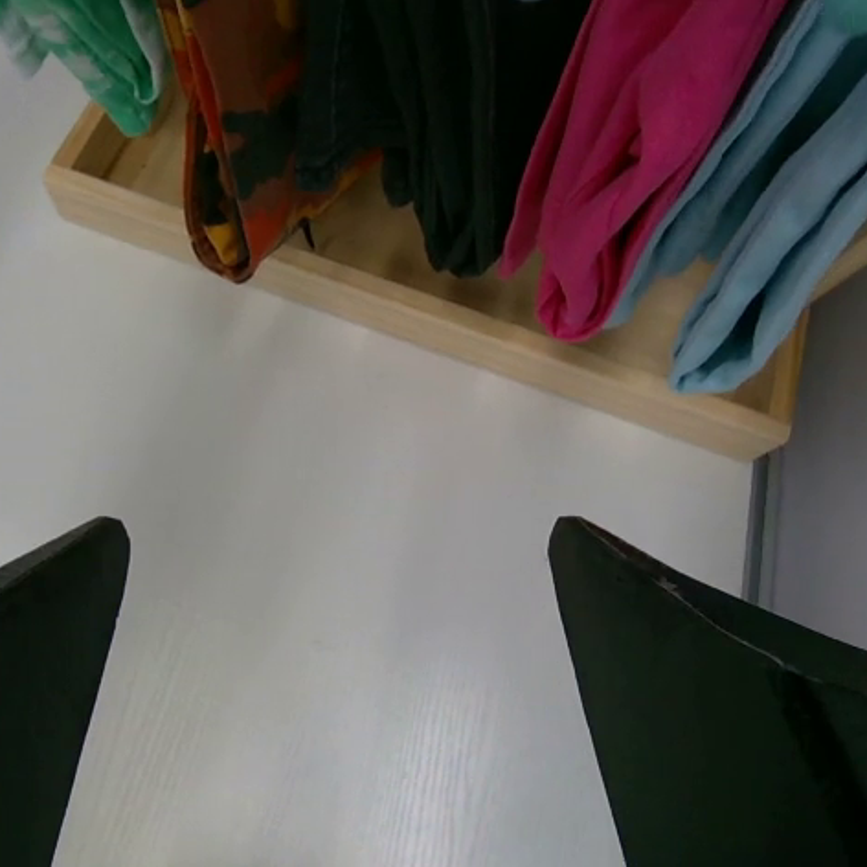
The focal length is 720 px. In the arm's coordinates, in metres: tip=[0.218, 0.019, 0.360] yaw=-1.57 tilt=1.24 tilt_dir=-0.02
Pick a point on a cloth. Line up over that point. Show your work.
Cloth: pixel (662, 57)
Where the gripper would land: (310, 651)
Gap right in the picture ~ 0.113 m
Gap up in the picture ~ 0.174 m
Picture right, in the arm's axes = (cos(yaw), sin(yaw)) = (cos(-1.57), sin(-1.57)) = (0.001, -1.000)
Picture up, in the arm's axes = (-sin(yaw), cos(yaw)) = (1.000, 0.001)
Move = gap right * picture right + gap up * picture up = 0.113 * (0.001, -1.000) + 0.174 * (1.000, 0.001) = (0.174, -0.113) m
Target = tip + move = (0.218, 0.019) + (0.174, -0.113) = (0.392, -0.094) m
Distance to move = sqrt(0.174**2 + (-0.113)**2) = 0.207 m
Lined up to begin with (within 0.02 m)? 0.207 >= 0.02, so no
